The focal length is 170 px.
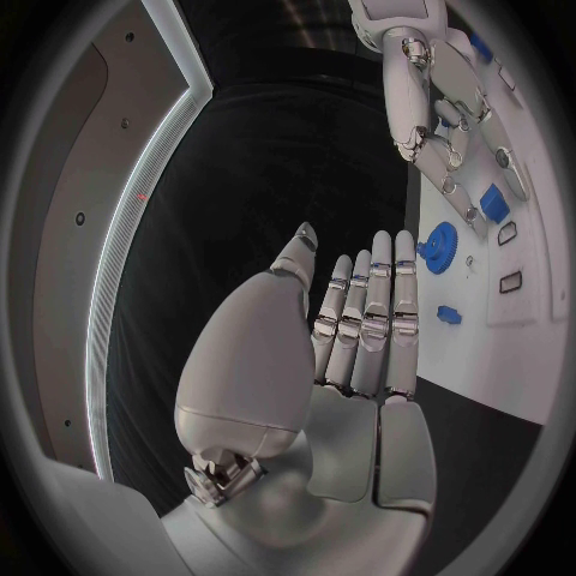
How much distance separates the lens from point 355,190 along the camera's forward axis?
26.58 inches

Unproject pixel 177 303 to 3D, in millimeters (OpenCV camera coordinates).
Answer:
(-571, 61, 704)

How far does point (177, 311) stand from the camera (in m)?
0.70

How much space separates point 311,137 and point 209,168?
601mm

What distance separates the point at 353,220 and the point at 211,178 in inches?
30.60

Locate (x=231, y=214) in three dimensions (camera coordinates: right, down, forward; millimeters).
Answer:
(-289, -287, 733)

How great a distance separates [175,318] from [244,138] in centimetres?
88.8

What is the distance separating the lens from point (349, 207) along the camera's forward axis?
0.67 m

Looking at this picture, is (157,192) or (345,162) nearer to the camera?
(345,162)

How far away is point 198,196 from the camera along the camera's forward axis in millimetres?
781

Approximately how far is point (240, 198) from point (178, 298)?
508 millimetres

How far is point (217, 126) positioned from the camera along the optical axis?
2.768 feet

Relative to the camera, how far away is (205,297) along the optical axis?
0.69m

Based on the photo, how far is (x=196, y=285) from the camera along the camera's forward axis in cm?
70.6

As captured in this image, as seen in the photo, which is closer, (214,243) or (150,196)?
(214,243)

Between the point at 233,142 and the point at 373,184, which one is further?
the point at 233,142

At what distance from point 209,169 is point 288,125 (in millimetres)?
504

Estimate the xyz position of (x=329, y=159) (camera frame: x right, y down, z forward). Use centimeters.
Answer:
(19.3, -51.5, 70.5)

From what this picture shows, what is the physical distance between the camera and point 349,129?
70.4 cm

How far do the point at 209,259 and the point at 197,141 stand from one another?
2.569ft

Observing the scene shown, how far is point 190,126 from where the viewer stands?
0.91 meters
